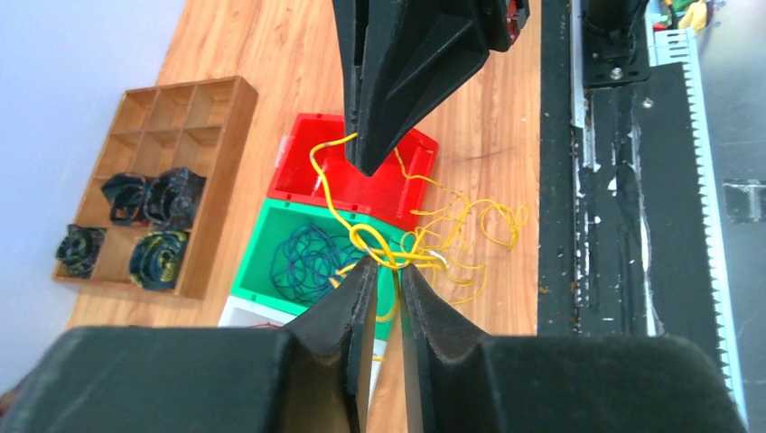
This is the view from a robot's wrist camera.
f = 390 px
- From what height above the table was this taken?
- The camera is at 44.2cm.
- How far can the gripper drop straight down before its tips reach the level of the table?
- The tips are 30.3cm up.
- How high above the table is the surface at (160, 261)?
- Its height is 4.1cm.
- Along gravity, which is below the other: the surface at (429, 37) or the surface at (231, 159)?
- The surface at (231, 159) is lower.
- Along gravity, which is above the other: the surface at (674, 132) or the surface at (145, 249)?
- It's the surface at (145, 249).
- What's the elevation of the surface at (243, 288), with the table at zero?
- It's 7.4cm up.
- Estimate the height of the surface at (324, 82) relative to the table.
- Its height is 0.0cm.
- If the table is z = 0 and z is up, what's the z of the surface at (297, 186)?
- Its height is 3.9cm.
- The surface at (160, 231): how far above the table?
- Its height is 5.5cm.
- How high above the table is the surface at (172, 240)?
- It's 4.6cm up.
